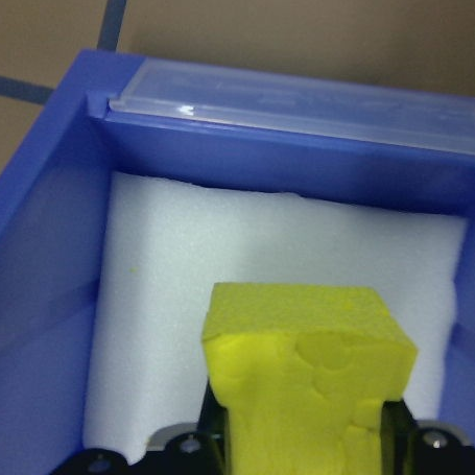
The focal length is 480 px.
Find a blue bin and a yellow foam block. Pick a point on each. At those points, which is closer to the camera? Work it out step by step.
Blue bin: at (9, 300), depth ~ 16.1 cm
Yellow foam block: at (306, 360), depth ~ 13.2 cm
Comparison: 13.2 < 16.1
Closer: yellow foam block
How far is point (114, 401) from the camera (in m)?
0.24
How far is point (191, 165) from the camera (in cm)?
22.8
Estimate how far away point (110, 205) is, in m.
0.24
